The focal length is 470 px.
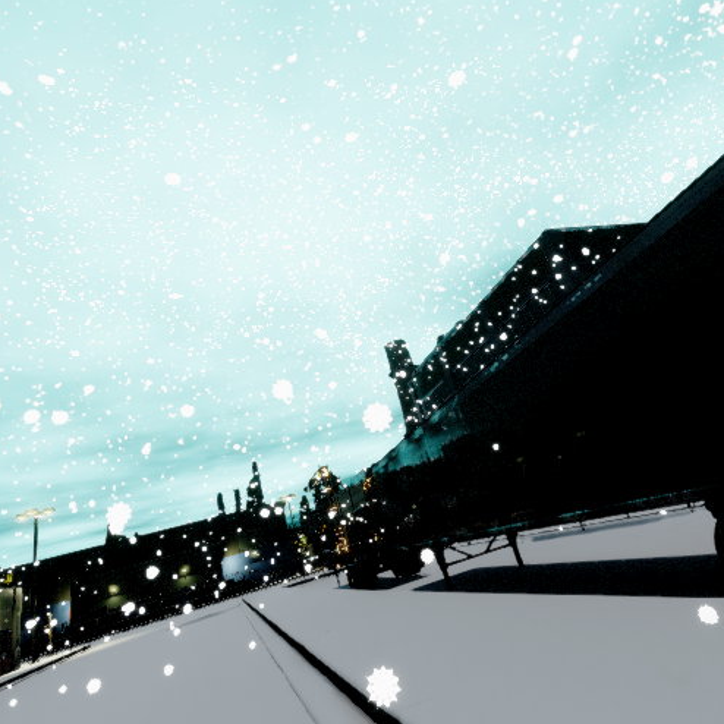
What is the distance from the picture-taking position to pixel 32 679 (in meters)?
22.9

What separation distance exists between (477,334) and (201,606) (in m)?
43.4

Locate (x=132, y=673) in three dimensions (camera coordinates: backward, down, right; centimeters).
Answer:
(-1374, 873, -646)

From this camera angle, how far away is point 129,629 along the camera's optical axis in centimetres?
5156

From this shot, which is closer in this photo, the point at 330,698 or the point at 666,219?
the point at 666,219

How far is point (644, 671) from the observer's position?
3.12 metres

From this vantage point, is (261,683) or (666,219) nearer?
(666,219)

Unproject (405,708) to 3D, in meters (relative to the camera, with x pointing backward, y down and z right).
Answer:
(-3.71, 2.61, 0.33)

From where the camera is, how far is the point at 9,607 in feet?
106

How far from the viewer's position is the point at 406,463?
44.3 feet

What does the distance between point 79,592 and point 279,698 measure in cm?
6409

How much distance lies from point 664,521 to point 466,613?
838 cm

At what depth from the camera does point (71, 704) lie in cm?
1140

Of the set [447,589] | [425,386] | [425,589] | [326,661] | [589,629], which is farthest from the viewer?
[425,386]

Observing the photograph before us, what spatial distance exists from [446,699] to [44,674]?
28269 mm

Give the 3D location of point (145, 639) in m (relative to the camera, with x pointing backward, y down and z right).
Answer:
(-27.38, 15.56, -12.17)

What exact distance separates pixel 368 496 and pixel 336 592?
161 feet

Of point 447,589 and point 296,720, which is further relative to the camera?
point 447,589

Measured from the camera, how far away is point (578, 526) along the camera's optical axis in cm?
1550

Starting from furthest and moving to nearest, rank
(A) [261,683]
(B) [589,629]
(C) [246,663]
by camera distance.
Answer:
(C) [246,663], (A) [261,683], (B) [589,629]

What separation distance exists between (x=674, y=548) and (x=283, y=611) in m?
11.4

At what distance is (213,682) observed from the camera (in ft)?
29.0

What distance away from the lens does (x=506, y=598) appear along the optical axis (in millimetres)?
6917
